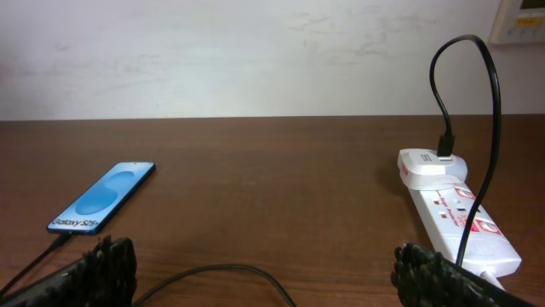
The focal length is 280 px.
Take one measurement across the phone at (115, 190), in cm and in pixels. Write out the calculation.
Real size ≈ 15.8 cm
Edges: (68, 232), (147, 162)
Size in pixels = √((147 − 68)² + (232 − 162)²) = 106 px
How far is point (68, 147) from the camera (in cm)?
56.4
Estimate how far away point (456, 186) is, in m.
0.338
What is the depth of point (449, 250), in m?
0.269
